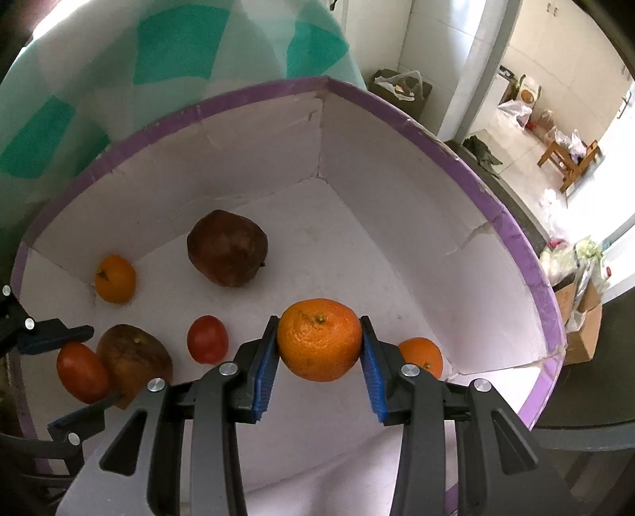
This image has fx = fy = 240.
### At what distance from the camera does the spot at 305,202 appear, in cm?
about 23.0 cm

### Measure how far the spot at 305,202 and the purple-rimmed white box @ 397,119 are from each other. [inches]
about 4.8 in

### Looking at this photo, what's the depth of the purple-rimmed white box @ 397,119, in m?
about 0.130 m

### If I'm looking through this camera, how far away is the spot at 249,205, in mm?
about 225 mm

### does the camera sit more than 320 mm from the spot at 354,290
nope

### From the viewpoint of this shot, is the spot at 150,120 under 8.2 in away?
yep

